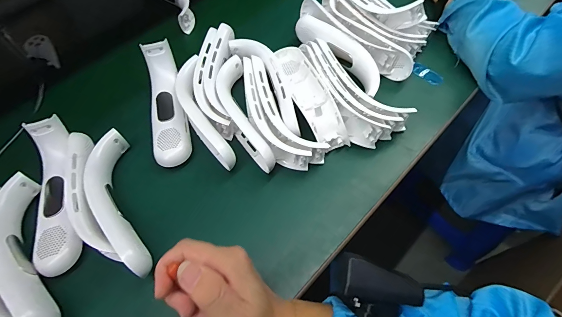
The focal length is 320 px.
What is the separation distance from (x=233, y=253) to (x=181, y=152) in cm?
22.1

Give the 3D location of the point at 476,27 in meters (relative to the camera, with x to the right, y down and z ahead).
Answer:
(0.298, -0.200, 0.481)

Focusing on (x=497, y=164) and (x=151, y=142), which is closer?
(x=151, y=142)

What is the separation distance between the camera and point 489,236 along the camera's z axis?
90.1 centimetres

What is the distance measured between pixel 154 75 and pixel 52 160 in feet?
0.615

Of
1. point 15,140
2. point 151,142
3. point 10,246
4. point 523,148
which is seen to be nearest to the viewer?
point 10,246

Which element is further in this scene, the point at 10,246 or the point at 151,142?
the point at 151,142

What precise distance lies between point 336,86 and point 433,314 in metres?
0.292

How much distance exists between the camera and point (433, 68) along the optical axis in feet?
1.700

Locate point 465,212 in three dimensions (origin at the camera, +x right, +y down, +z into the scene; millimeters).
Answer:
(447, 130, 762)

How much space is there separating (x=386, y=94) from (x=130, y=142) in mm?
396

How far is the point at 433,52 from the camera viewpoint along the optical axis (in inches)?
21.13

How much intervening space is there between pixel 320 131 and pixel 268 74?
120 mm

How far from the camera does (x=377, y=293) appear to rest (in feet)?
0.853

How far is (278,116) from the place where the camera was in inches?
16.75

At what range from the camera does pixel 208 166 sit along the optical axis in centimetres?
43.3

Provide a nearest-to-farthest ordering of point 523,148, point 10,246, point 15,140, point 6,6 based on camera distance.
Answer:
point 10,246 → point 15,140 → point 523,148 → point 6,6

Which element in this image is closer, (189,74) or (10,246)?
(10,246)

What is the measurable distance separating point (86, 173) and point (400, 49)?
0.469m

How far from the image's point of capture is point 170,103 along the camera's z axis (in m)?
0.476

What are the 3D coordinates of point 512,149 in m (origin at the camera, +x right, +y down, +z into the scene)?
(0.443, -0.016, 0.602)

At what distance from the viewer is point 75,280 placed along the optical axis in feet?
1.191

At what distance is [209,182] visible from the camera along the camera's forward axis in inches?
16.74
